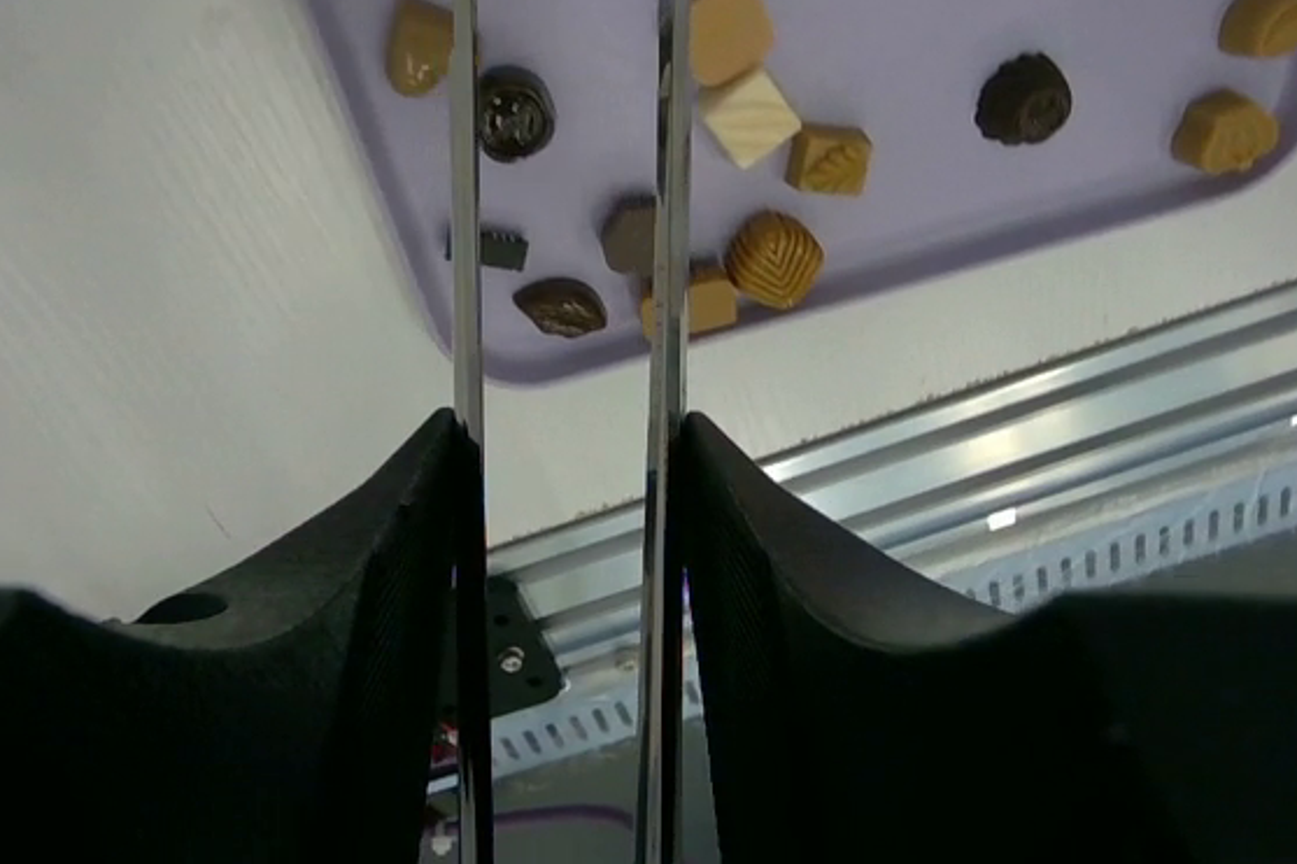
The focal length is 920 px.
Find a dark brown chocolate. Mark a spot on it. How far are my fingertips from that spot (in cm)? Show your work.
Where the fingertips would meet: at (568, 433), depth ≈ 14.9 cm
Dark brown chocolate: at (1023, 105), depth ≈ 28.4 cm
Forward = object depth − fingertip depth = 28.4 − 14.9 = 13.5 cm
Right of the fingertips ≈ 13.9 cm
Down from the fingertips ≈ -8.6 cm
Total distance = √(forward² + right² + down²) = √(13.5² + 13.9² + (-8.6)²) = 21.2 cm
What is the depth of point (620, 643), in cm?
39.6
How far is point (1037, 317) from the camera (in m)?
0.343
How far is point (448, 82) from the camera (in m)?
0.274
